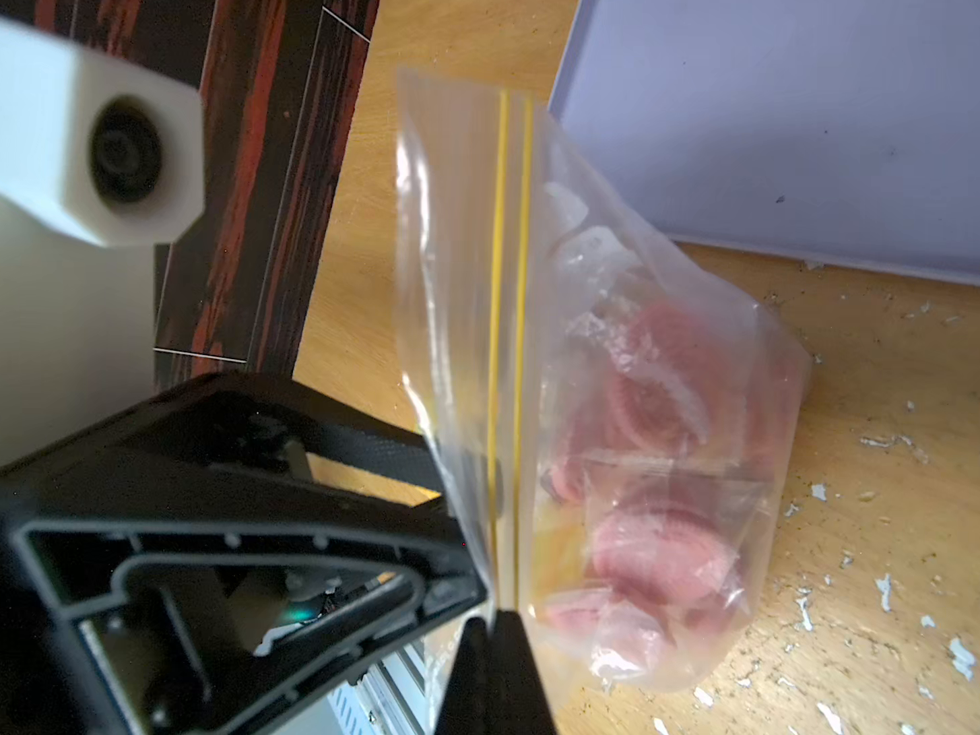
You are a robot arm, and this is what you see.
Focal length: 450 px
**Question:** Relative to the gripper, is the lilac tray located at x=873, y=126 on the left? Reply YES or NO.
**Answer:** NO

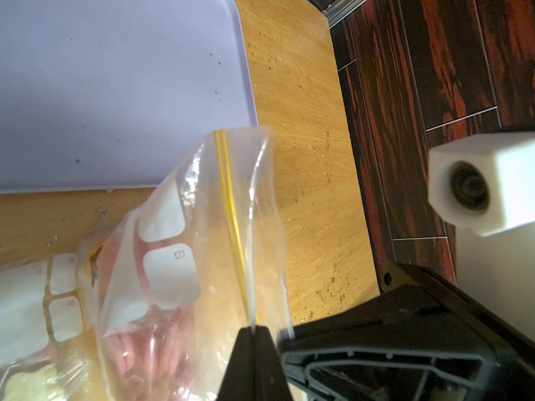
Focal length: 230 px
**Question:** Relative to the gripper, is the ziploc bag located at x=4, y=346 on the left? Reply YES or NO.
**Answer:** YES

